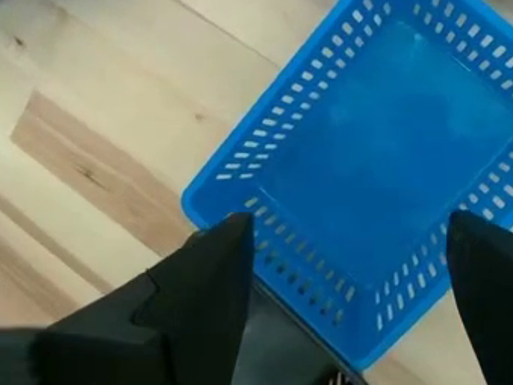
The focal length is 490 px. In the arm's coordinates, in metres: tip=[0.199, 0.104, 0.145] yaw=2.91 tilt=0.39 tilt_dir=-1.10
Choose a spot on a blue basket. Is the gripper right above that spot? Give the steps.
Blue basket: pixel (419, 120)
Spot straight below the gripper: (402, 162)
Offset right in the picture ≈ 0.008 m
Offset up in the picture ≈ 0.021 m
Picture right, in the arm's axes = (cos(yaw), sin(yaw)) = (cos(2.91), sin(2.91)) = (-0.973, 0.230)
Picture up, in the arm's axes = (-sin(yaw), cos(yaw)) = (-0.230, -0.973)
Move = offset right * picture right + offset up * picture up = 0.008 * (-0.973, 0.230) + 0.021 * (-0.230, -0.973) = (-0.013, -0.019) m
Target = tip + move = (0.199, 0.104) + (-0.013, -0.019) = (0.186, 0.085) m
Length of the move = sqrt((-0.013)^2 + (-0.019)^2) = 0.023 m
Lined up (within 0.02 m)? 0.023 >= 0.02, so no
